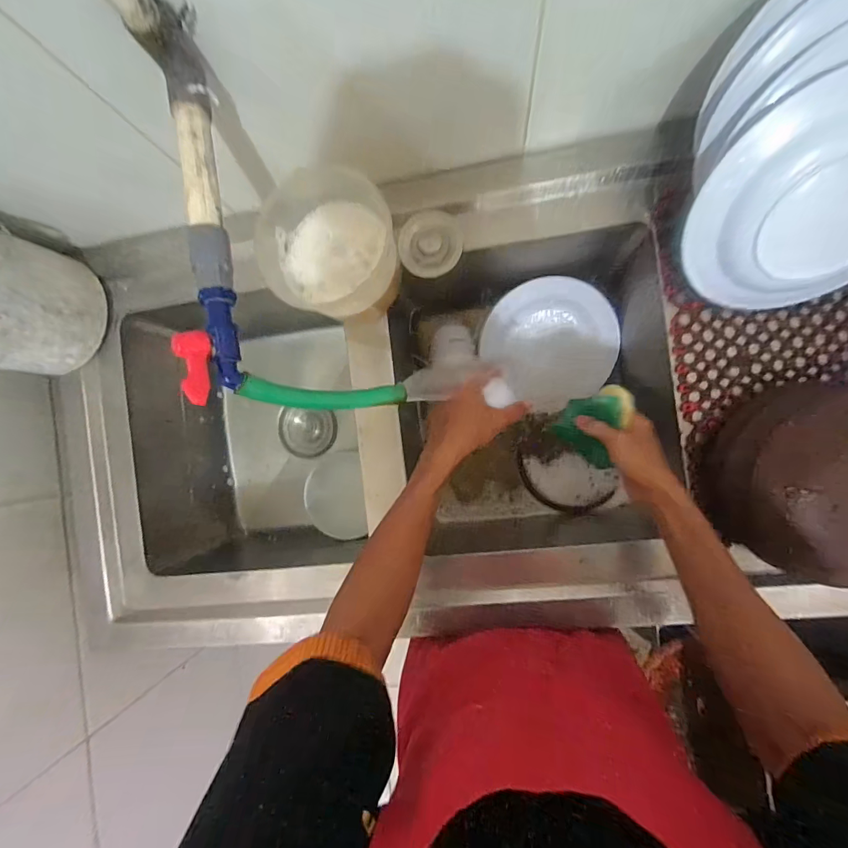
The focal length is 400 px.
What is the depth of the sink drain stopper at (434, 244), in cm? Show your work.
Opposite edges: (430, 209), (430, 279)
Real span ≈ 9.1 cm
Apparent span = 279 - 209 = 70 px
Depth = focal length * real span / apparent span = 400 * 9.1 / 70 = 52.0 cm
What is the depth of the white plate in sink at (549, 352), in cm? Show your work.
Opposite edges: (478, 344), (620, 344)
Real span ≈ 25.0 cm
Apparent span = 620 - 478 = 142 px
Depth = focal length * real span / apparent span = 400 * 25.0 / 142 = 70.4 cm
